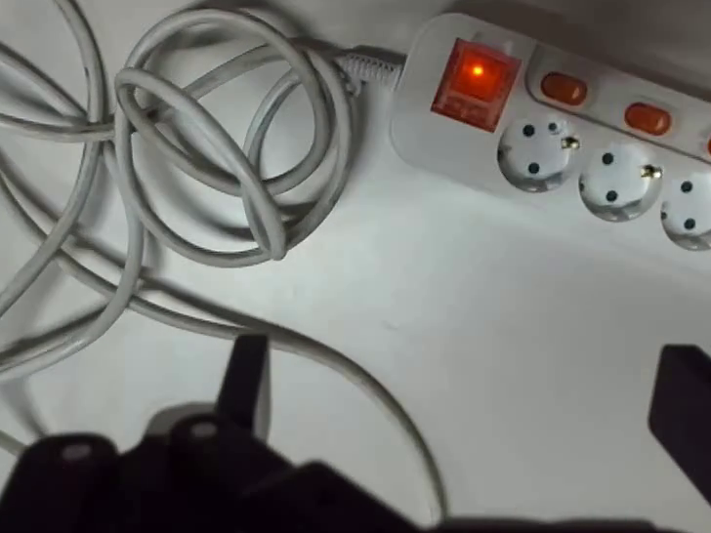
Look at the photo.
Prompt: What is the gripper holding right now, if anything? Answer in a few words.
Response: Nothing.

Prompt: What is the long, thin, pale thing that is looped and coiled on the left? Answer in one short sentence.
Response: It is a power cable.

Prompt: How far into the scene is the spot at (6, 293), counting from the camera? In cm, please.
Response: I'd estimate 37.5 centimetres.

Prompt: Is the distance from the camera to the strip @ (685, 151) smaller than the distance from the camera to the spot at (673, 427)?
Response: No

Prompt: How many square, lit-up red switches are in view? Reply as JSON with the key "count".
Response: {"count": 1}

